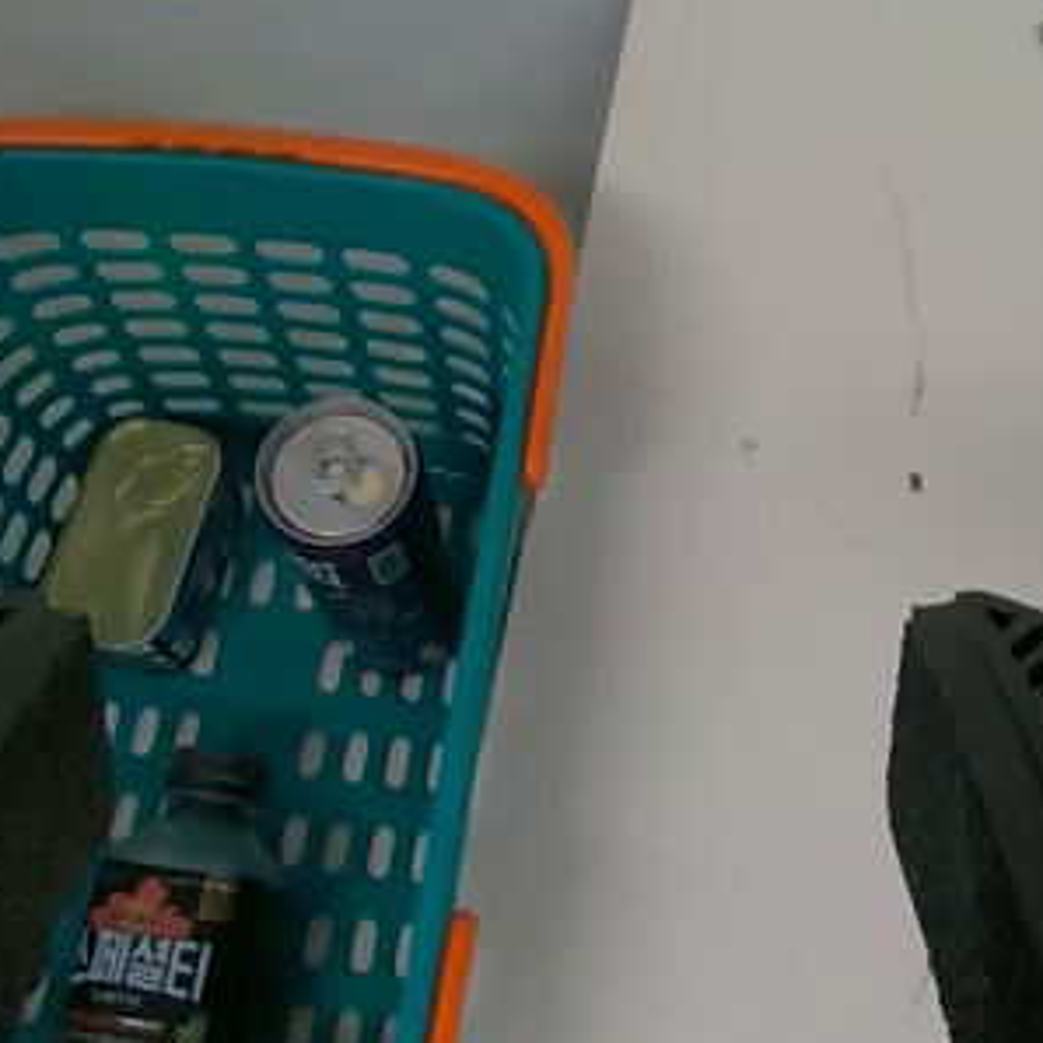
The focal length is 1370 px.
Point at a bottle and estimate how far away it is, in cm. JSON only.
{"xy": [176, 981], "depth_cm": 47.7}
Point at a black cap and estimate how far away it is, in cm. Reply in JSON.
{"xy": [215, 775], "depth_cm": 52.3}
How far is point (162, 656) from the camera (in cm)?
57.2
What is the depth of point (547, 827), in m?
0.42
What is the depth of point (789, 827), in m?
0.42
